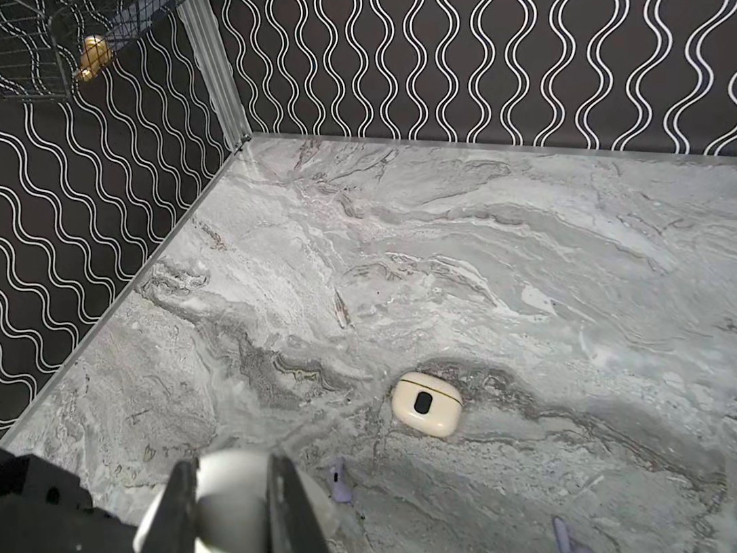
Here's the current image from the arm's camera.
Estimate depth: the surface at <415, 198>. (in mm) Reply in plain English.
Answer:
About 628 millimetres.
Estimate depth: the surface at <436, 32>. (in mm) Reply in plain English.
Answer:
About 623 millimetres.
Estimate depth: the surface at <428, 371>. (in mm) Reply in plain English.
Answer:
About 475 millimetres.
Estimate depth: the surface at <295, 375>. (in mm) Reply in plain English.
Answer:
About 479 millimetres.
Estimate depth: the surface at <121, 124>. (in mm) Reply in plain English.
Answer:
About 573 millimetres.
